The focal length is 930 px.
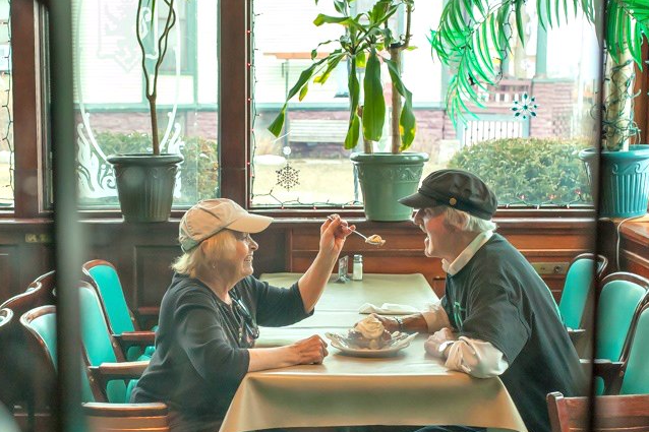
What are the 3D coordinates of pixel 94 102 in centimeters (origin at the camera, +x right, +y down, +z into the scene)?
(-97, -48, 391)

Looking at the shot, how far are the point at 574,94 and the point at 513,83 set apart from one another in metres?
0.26

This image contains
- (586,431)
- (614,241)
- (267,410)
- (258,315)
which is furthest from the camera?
(614,241)

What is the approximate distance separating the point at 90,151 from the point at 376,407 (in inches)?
90.0

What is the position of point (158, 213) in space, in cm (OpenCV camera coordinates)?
(-65, -1, 364)

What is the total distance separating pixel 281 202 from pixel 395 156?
24.2 inches

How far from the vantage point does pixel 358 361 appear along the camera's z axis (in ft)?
7.47

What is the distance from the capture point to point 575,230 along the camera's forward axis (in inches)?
143

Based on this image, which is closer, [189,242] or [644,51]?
[189,242]

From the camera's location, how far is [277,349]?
224cm

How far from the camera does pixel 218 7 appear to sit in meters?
3.87

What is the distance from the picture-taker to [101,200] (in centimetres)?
411

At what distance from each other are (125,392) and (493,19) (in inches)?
80.6

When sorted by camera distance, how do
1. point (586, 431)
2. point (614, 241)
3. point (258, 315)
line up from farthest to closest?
point (614, 241), point (258, 315), point (586, 431)

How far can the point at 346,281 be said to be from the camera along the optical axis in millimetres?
3395

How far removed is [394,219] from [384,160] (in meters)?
0.24

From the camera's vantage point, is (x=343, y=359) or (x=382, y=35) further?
(x=382, y=35)

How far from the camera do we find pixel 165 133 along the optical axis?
3.99 metres

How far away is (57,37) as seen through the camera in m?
0.33

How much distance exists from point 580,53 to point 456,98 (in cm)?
51

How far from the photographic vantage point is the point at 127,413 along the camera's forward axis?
1946 millimetres

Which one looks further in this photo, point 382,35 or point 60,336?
point 382,35

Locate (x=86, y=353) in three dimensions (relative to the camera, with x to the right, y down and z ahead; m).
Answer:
(-0.63, 0.37, 2.47)
